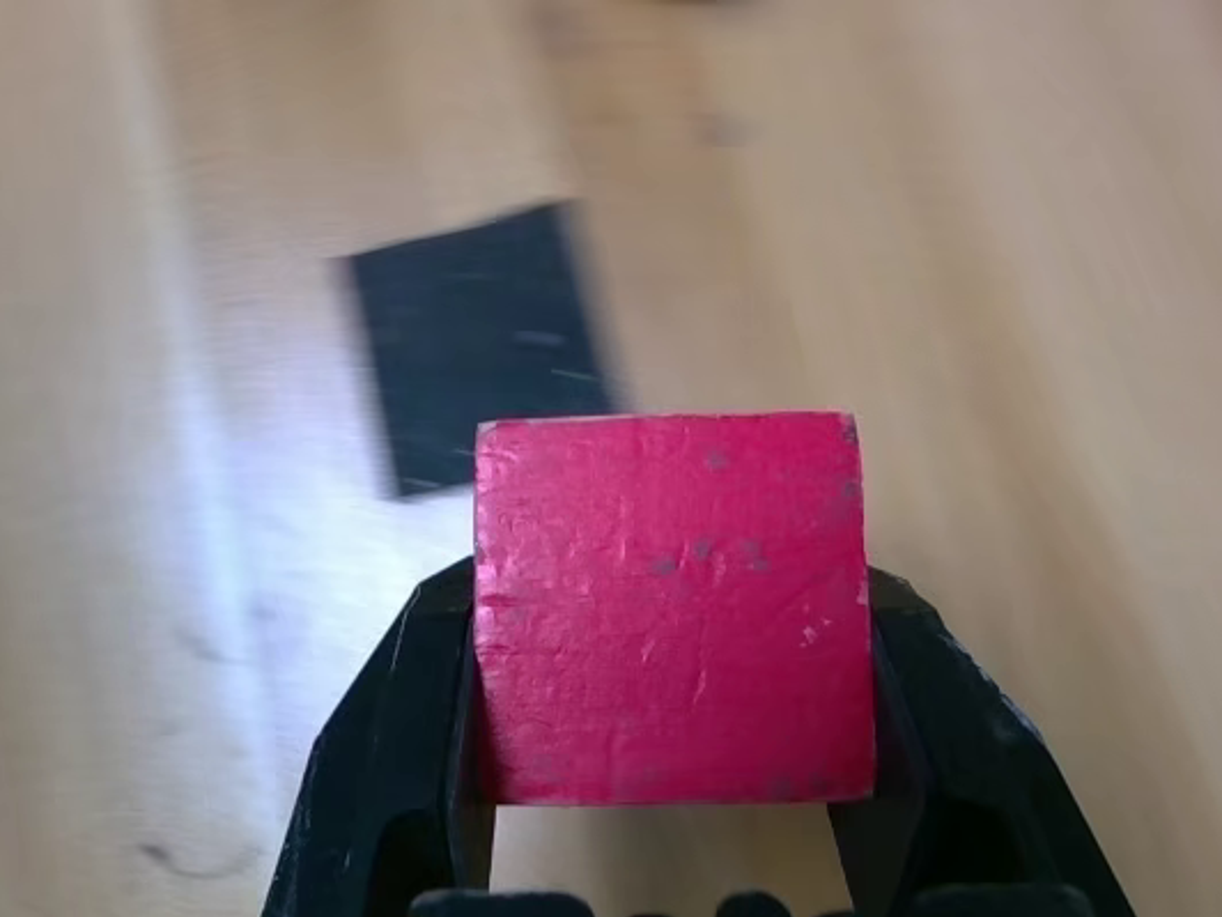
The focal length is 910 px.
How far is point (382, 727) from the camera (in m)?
0.085
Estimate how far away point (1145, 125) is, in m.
0.174
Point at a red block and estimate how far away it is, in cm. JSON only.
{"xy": [667, 603], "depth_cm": 9.2}
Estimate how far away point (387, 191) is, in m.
0.183
